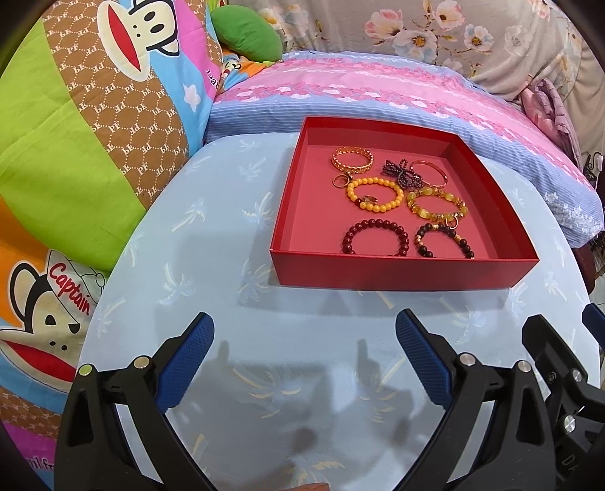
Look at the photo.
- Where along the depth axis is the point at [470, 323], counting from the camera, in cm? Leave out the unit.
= 15.6
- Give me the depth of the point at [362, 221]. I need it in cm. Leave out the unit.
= 22.4
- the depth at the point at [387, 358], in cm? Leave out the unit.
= 15.0
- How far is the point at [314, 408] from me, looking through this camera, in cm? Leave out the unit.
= 13.2
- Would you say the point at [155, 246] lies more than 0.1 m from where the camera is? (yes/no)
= yes
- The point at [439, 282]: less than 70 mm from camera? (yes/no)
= no
